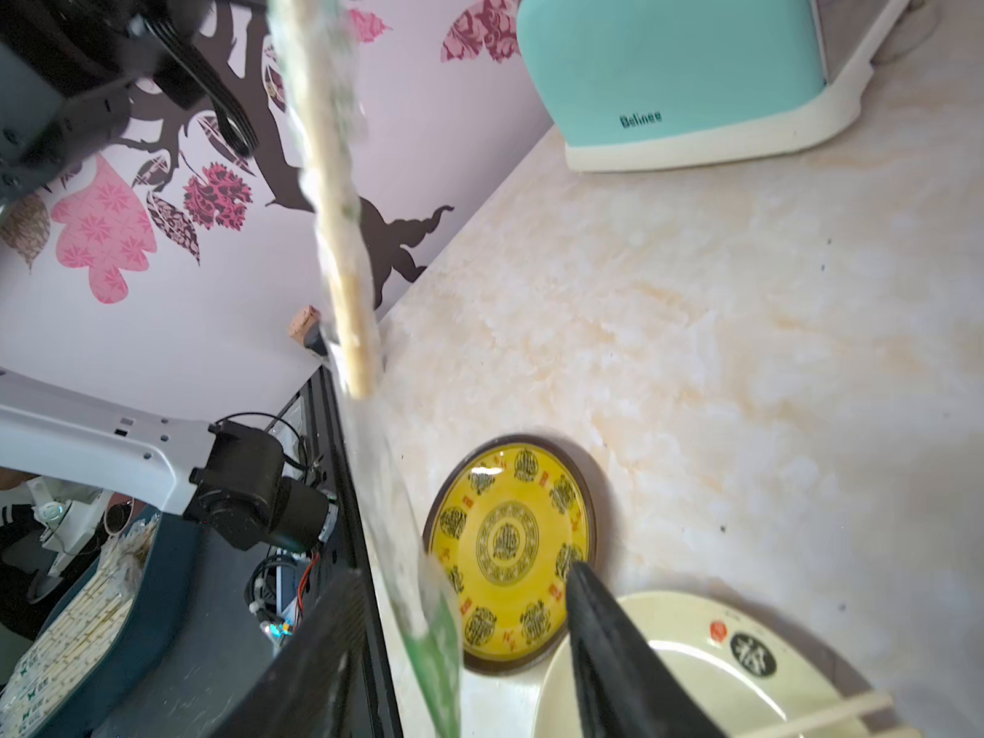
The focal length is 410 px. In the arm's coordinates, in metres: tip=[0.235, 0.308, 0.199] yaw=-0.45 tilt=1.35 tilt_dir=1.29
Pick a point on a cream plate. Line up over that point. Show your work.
Cream plate: at (749, 680)
Where the gripper would land: (701, 719)
Error right in the picture ~ 0.027 m
Error up in the picture ~ 0.010 m
Picture right, in the arm's axes = (cos(yaw), sin(yaw)) = (cos(-0.45), sin(-0.45)) = (0.900, -0.435)
Picture up, in the arm's axes = (-sin(yaw), cos(yaw)) = (0.435, 0.900)
Move = error right * picture right + error up * picture up = 0.027 * (0.900, -0.435) + 0.010 * (0.435, 0.900) = (0.029, -0.003) m
Target = tip + move = (0.235, 0.308) + (0.029, -0.003) = (0.264, 0.305) m
Distance to move = sqrt(0.029**2 + (-0.003)**2) = 0.029 m
Lined up already (within 0.02 m)? 0.029 >= 0.02, so no
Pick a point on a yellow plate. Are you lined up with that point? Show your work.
Yellow plate: at (511, 518)
Where the gripper would land: (701, 719)
Error right in the picture ~ -0.090 m
Error up in the picture ~ 0.117 m
Picture right, in the arm's axes = (cos(yaw), sin(yaw)) = (cos(-0.45), sin(-0.45)) = (0.900, -0.435)
Picture up, in the arm's axes = (-sin(yaw), cos(yaw)) = (0.435, 0.900)
Move = error right * picture right + error up * picture up = -0.090 * (0.900, -0.435) + 0.117 * (0.435, 0.900) = (-0.030, 0.144) m
Target = tip + move = (0.235, 0.308) + (-0.030, 0.144) = (0.205, 0.452) m
Distance to move = sqrt((-0.030)**2 + 0.144**2) = 0.147 m
Lined up (within 0.02 m)? 0.147 >= 0.02, so no
